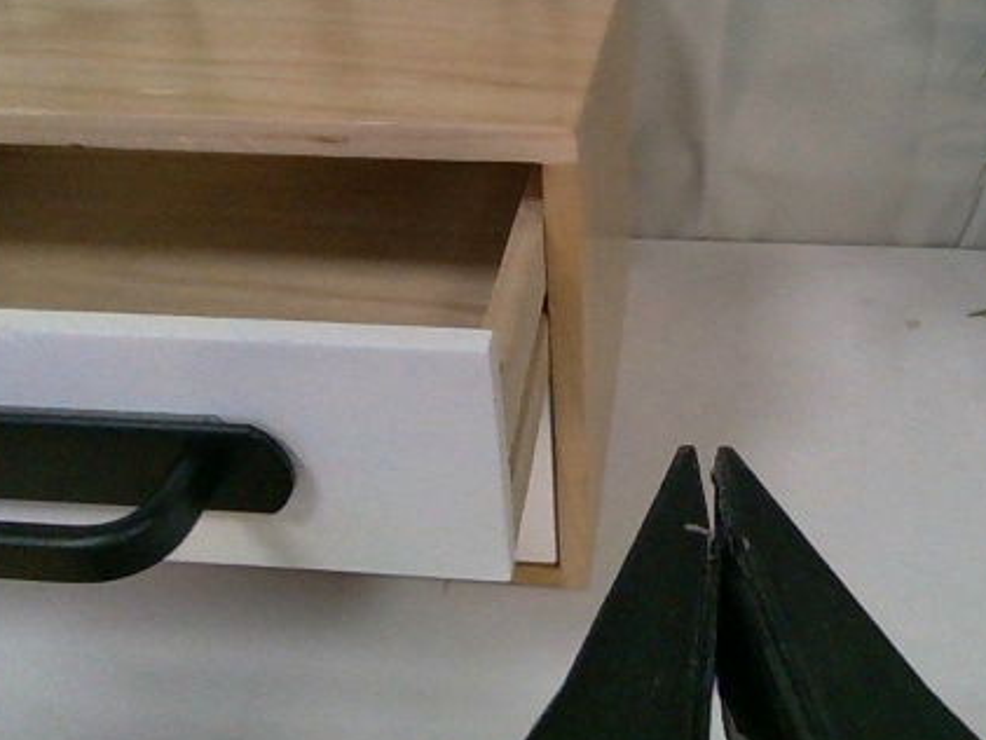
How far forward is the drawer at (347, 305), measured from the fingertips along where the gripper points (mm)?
217 millimetres in the pointing direction.
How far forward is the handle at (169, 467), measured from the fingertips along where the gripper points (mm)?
95 millimetres in the pointing direction.
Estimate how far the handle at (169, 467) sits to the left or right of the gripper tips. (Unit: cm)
It comes to 11 centimetres left.
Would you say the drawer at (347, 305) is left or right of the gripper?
For the drawer at (347, 305), it's left.
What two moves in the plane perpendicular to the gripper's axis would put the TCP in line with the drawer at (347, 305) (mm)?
It's 105 millimetres left and 121 millimetres down.
